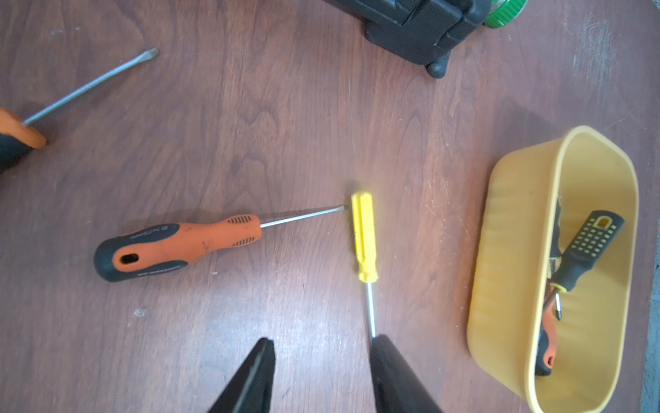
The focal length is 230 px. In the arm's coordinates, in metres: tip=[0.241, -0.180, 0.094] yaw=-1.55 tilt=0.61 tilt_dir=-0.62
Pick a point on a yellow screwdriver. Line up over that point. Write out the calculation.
Yellow screwdriver: at (361, 200)
Where the gripper would land: (281, 285)
Error right in the picture ~ 0.060 m
Error up in the picture ~ 0.060 m
Picture right, in the arm's axes = (cos(yaw), sin(yaw)) = (cos(-1.55), sin(-1.55)) = (0.021, -1.000)
Picture up, in the arm's axes = (-sin(yaw), cos(yaw)) = (1.000, 0.021)
Move = error right * picture right + error up * picture up = 0.060 * (0.021, -1.000) + 0.060 * (1.000, 0.021) = (0.061, -0.059) m
New position = tip + move = (0.241, -0.180) + (0.061, -0.059) = (0.302, -0.239) m
Distance to move = sqrt(0.061**2 + (-0.059)**2) = 0.085 m
Lined up before the move (within 0.02 m)? 0.085 >= 0.02, so no
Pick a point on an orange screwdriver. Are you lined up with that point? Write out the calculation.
Orange screwdriver: at (161, 248)
Where the gripper would land: (281, 285)
Error right in the picture ~ -0.069 m
Error up in the picture ~ 0.032 m
Picture right, in the arm's axes = (cos(yaw), sin(yaw)) = (cos(-1.55), sin(-1.55)) = (0.021, -1.000)
Picture up, in the arm's axes = (-sin(yaw), cos(yaw)) = (1.000, 0.021)
Move = error right * picture right + error up * picture up = -0.069 * (0.021, -1.000) + 0.032 * (1.000, 0.021) = (0.031, 0.070) m
New position = tip + move = (0.241, -0.180) + (0.031, 0.070) = (0.272, -0.110) m
Distance to move = sqrt(0.031**2 + 0.070**2) = 0.077 m
Lined up (within 0.02 m)? 0.077 >= 0.02, so no
